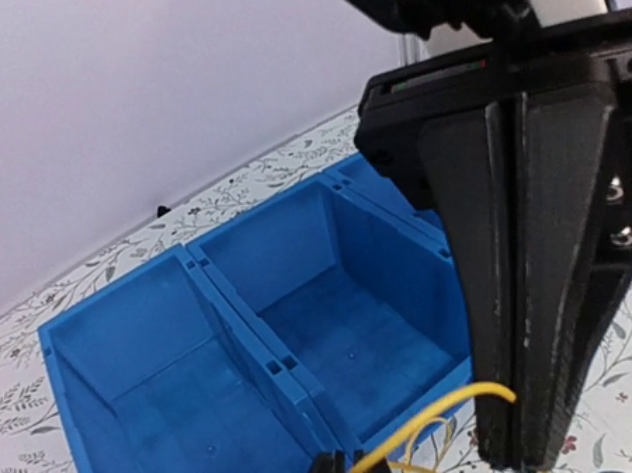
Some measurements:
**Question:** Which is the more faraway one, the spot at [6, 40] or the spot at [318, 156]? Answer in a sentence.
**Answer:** That's the spot at [318, 156].

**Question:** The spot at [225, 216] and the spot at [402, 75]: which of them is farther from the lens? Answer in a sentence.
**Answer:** The more distant is the spot at [225, 216].

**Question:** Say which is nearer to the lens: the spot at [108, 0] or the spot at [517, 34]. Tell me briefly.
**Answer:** The spot at [517, 34], it seems.

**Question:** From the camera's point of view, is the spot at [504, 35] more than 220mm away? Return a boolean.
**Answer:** false

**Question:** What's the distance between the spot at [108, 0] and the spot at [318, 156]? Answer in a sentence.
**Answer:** I get 381mm.

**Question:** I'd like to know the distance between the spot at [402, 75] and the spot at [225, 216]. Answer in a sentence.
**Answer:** They're about 528mm apart.

